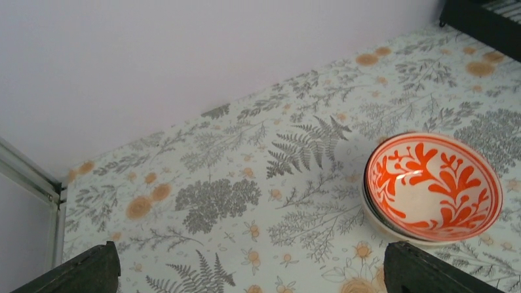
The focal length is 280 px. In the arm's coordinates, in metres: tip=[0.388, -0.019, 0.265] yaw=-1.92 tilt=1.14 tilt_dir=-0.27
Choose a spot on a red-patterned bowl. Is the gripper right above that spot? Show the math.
Red-patterned bowl: pixel (432, 187)
Going straight down, the gripper lands: below the image
Gap right in the image ≈ 0.168 m
Gap up in the image ≈ 0.140 m
Image right, in the arm's axes = (cos(yaw), sin(yaw)) = (cos(-1.92), sin(-1.92)) = (-0.342, -0.940)
Image up, in the arm's axes = (-sin(yaw), cos(yaw)) = (0.940, -0.342)
Move = gap right × image right + gap up × image up = 0.168 × (-0.342, -0.940) + 0.140 × (0.940, -0.342) = (0.074, -0.206) m
New position = tip + move = (0.388, -0.019) + (0.074, -0.206) = (0.462, -0.225) m
Length of the move = √(0.074² + (-0.206)²) = 0.219 m
Lined up (within 0.02 m)? 0.219 ≥ 0.02, so no
